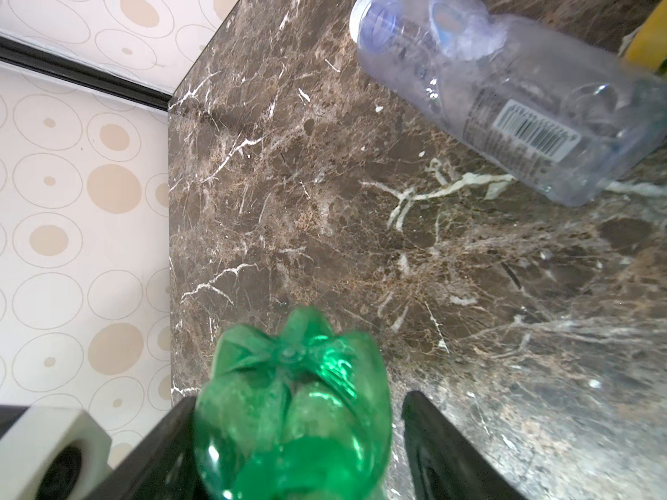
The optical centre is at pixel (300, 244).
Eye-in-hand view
Give me the signed offset of the green bottle from the camera along each of the axes x right, y down, z forward, in cm.
(-1.0, 5.3, 7.4)
